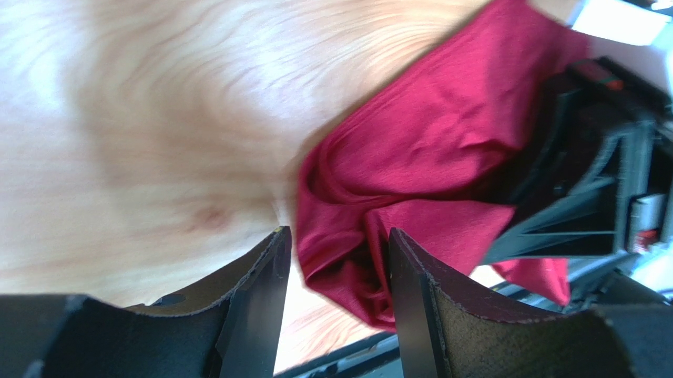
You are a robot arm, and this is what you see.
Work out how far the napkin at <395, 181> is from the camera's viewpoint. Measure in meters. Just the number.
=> 0.177
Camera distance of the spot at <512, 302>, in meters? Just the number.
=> 0.073
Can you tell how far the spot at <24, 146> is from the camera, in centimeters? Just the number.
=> 9.8
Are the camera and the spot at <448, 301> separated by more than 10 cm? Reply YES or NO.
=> NO
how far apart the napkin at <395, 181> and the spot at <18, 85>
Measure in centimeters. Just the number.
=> 14.5
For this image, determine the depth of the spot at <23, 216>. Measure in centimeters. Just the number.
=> 10.5
